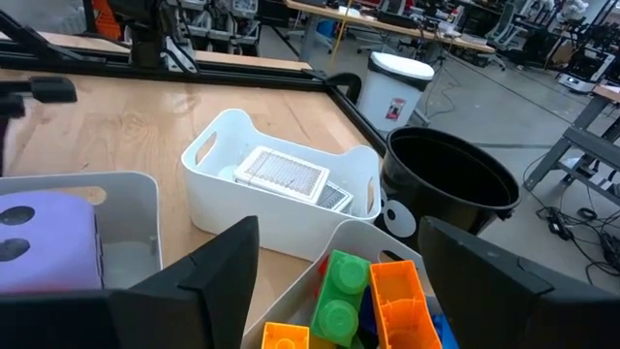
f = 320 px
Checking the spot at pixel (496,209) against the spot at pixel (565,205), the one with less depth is the spot at pixel (496,209).
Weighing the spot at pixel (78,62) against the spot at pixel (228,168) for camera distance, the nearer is the spot at pixel (228,168).
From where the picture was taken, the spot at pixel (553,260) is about one hundred eighty centimetres away.
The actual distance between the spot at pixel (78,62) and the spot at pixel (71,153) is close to twenty-three centimetres.
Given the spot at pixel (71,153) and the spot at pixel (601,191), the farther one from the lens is the spot at pixel (601,191).
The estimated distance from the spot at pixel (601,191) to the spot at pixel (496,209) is two hundred sixty centimetres.
